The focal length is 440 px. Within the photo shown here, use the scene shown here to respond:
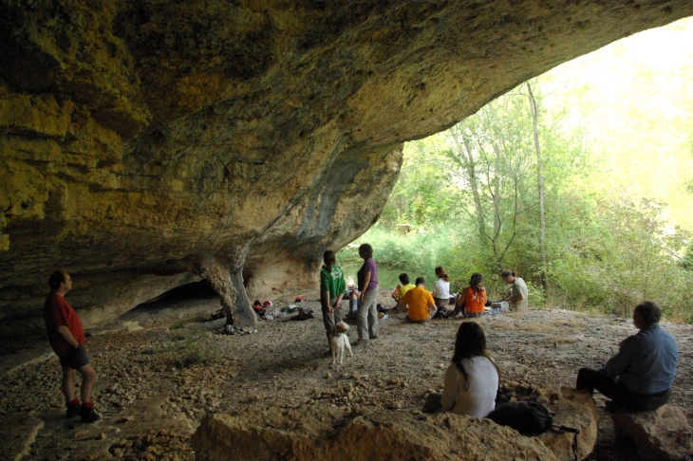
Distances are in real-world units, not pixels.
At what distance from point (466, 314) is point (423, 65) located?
4.59 m

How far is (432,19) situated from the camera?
4.39m

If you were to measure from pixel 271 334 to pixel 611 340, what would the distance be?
5.28m

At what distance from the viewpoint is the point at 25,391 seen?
5051 millimetres

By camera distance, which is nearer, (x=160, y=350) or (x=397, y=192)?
(x=160, y=350)

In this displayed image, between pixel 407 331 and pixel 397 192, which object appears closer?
pixel 407 331

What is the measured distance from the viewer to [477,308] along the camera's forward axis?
8.21m

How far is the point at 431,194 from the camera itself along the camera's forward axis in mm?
26719

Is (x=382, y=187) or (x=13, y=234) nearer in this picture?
(x=13, y=234)

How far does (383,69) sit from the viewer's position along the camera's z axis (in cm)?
541

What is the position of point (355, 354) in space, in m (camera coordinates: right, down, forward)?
(0.12, 1.70, 6.04)

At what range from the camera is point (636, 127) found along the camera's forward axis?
1898 cm

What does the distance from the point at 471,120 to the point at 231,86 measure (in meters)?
11.7

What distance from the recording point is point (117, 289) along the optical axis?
7957 mm

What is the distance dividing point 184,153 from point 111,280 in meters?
3.49

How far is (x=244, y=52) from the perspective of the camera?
3.70m

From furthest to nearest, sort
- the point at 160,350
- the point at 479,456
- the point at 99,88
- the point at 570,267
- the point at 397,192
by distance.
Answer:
the point at 397,192 > the point at 570,267 > the point at 160,350 > the point at 99,88 > the point at 479,456

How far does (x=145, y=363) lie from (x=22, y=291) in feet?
7.07

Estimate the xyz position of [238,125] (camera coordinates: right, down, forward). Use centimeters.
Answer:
(-127, -124, 520)

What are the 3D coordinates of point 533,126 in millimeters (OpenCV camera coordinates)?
(5911, -3277, 13914)

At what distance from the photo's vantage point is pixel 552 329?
692 cm

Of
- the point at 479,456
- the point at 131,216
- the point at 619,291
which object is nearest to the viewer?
the point at 479,456

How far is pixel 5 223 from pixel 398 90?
4.92 meters
